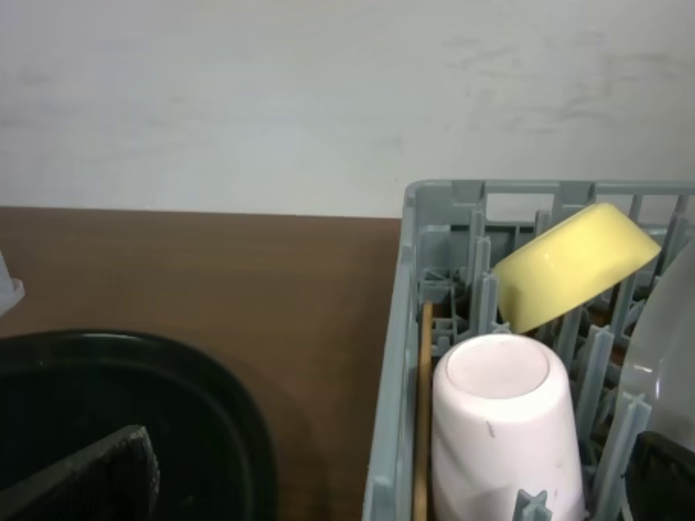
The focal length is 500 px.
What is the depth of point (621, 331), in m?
0.376
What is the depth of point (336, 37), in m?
0.540
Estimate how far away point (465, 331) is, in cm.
38.7
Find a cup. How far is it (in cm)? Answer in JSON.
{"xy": [503, 434], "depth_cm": 19.9}
